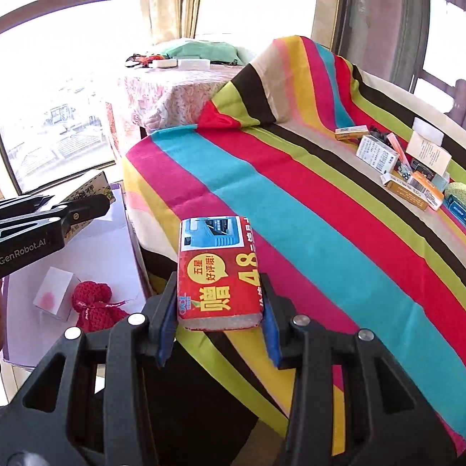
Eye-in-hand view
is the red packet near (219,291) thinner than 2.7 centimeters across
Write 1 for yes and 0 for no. 0
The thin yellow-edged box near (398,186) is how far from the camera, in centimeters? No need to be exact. That's 23 centimeters.
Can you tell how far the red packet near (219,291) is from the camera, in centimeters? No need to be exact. It's roughly 10 centimeters from the lens.
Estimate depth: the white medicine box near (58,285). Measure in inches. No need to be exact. The camera is 12 inches from the white medicine box near (58,285).
